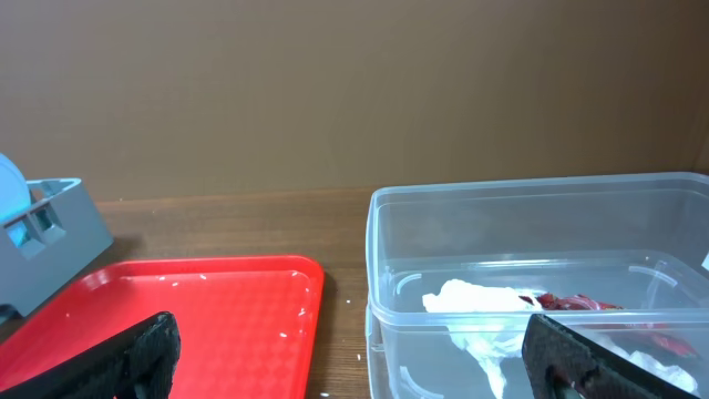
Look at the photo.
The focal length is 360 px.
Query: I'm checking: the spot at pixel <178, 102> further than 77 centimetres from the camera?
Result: No.
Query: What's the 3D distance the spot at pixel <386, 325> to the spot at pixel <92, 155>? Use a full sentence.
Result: The distance separating the spot at pixel <386, 325> and the spot at pixel <92, 155> is roughly 65.9 centimetres.
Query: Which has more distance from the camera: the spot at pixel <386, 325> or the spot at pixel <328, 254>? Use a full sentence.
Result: For the spot at pixel <328, 254> versus the spot at pixel <386, 325>, the deeper object is the spot at pixel <328, 254>.
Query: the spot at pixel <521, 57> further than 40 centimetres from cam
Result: Yes.
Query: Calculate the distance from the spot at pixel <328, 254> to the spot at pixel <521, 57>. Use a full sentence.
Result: The vector from the spot at pixel <328, 254> to the spot at pixel <521, 57> has a length of 39.9 centimetres.
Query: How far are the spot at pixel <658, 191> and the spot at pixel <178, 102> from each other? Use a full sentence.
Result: The distance of the spot at pixel <658, 191> from the spot at pixel <178, 102> is about 64.2 centimetres.
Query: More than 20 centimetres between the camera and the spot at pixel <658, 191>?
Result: Yes.
